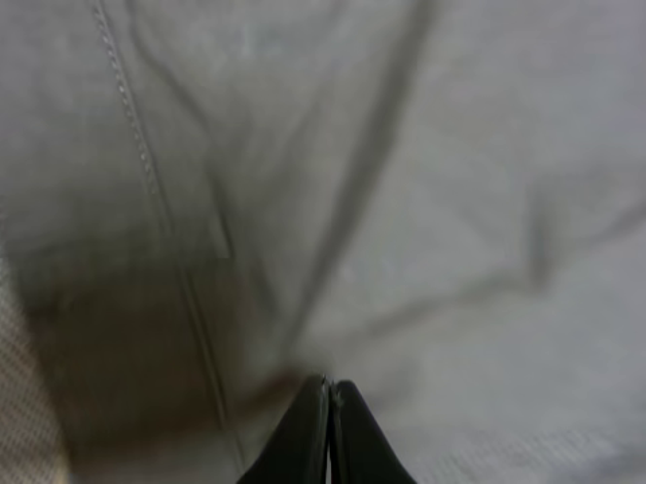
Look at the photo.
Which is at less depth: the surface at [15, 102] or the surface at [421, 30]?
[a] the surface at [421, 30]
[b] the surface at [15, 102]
b
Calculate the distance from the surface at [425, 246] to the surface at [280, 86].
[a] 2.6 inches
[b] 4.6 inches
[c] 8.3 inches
a
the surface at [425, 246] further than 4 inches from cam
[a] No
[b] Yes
b
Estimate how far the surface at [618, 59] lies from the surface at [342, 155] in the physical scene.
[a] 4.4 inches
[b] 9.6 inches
a
